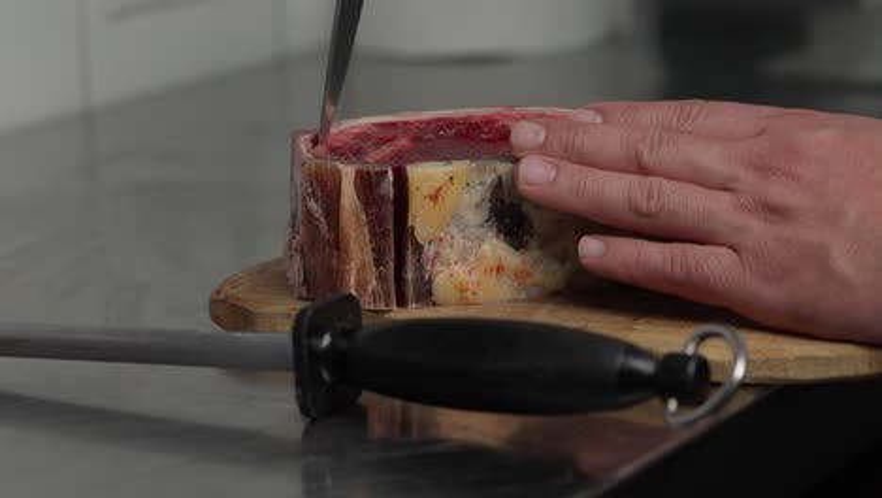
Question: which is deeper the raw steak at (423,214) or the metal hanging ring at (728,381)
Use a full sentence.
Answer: Of the raw steak at (423,214) and the metal hanging ring at (728,381), the one sitting further away is the raw steak.

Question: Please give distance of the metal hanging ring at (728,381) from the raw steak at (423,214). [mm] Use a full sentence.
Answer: The actual distance between the metal hanging ring at (728,381) and the raw steak at (423,214) is close to 183 mm.

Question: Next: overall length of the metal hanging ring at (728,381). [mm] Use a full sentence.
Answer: The estimate for the length of the metal hanging ring at (728,381) is 34 mm.

